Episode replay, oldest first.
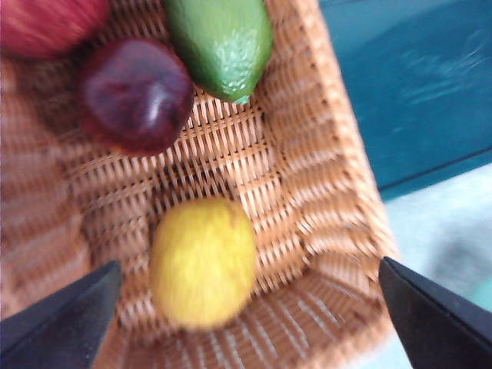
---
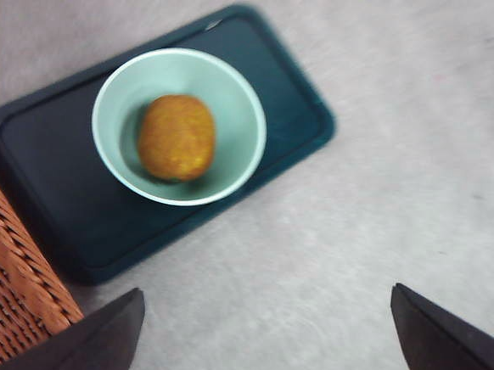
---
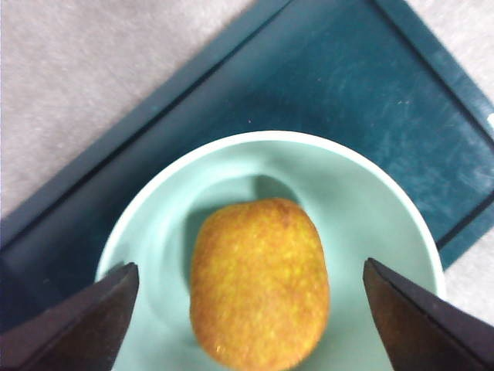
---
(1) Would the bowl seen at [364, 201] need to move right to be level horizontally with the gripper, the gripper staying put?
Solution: No.
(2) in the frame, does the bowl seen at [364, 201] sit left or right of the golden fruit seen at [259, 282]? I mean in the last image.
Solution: Right.
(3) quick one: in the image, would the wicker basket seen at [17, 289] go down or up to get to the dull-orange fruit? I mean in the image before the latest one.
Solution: Up.
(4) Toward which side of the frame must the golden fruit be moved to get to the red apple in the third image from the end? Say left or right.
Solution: Left.
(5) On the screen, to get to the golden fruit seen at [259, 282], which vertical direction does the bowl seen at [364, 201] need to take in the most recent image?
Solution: Down.
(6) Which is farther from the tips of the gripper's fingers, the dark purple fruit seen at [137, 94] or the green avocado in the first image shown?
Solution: The green avocado.
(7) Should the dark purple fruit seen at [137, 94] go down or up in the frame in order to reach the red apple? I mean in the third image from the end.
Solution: Up.
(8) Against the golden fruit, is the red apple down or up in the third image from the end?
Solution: Up.
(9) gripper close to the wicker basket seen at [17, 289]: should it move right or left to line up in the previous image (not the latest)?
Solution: Left.
